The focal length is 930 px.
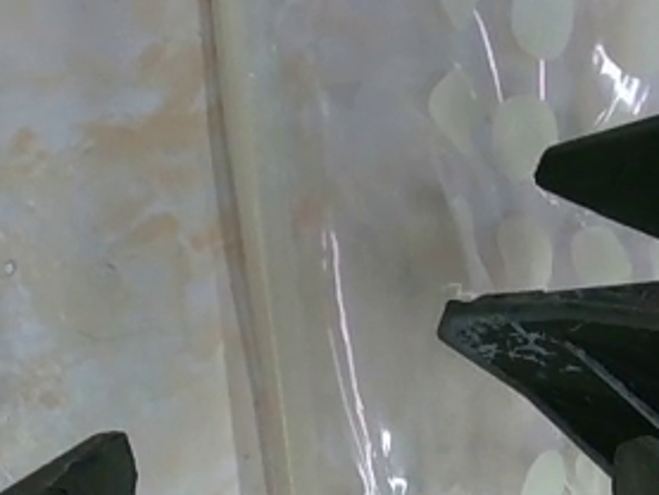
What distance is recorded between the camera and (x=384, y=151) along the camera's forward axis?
0.898ft

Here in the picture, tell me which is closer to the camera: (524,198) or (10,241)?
(10,241)

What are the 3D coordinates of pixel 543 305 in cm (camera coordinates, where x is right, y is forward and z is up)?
(4.9, 21.1, -1.3)

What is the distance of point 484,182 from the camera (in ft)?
1.007

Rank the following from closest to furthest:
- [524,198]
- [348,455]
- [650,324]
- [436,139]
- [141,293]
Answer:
[650,324]
[141,293]
[348,455]
[436,139]
[524,198]

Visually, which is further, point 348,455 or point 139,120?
point 348,455

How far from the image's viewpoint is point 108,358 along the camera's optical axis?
0.686ft

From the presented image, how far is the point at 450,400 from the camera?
0.293 meters

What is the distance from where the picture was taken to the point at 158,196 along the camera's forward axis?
22.0cm

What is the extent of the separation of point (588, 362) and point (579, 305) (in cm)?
1.5

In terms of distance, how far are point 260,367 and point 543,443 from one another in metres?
0.136

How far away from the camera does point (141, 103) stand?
218mm

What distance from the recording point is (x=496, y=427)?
30.9cm

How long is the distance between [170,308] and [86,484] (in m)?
0.098

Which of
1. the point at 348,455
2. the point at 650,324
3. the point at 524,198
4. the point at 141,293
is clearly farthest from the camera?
the point at 524,198

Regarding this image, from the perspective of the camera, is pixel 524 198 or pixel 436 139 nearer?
pixel 436 139

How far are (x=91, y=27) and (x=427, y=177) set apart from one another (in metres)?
0.115

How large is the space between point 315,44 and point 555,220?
0.409ft

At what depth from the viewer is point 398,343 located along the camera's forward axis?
0.905 feet

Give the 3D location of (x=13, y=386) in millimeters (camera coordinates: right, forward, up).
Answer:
(-66, 194, -29)

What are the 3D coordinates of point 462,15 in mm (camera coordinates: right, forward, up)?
(42, 300, 73)

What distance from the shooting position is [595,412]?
0.220 metres
